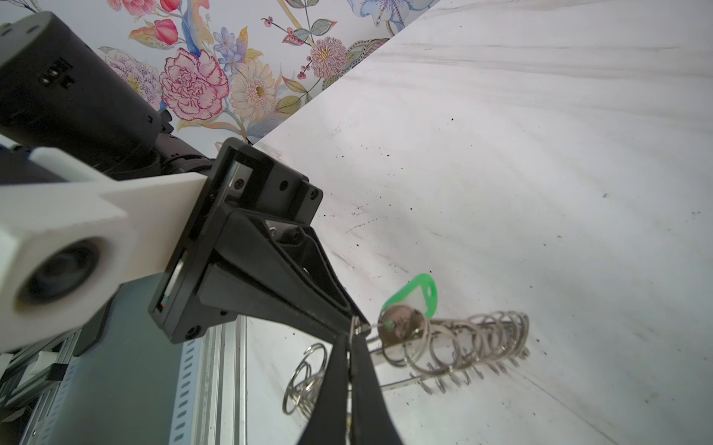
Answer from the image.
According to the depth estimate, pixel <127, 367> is 43 cm from the camera.
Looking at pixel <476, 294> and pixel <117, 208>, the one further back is pixel <476, 294>.
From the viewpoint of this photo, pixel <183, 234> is 13 cm away.
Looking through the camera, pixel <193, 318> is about 13 cm away.
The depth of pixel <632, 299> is 18 cm.
